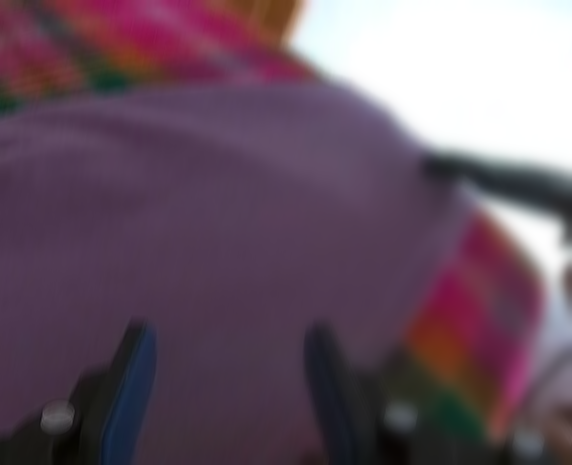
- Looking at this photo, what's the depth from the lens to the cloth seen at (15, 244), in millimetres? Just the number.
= 144
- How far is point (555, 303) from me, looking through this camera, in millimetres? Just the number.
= 688
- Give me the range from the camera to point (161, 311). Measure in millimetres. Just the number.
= 159
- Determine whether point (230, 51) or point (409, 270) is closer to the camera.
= point (409, 270)
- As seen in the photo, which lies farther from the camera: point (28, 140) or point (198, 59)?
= point (198, 59)
